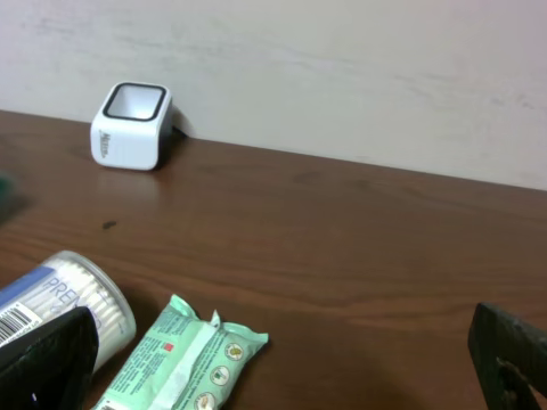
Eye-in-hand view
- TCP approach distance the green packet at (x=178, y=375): 92 mm.
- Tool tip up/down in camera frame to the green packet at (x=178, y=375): Down.
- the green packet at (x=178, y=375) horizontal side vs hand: Left.
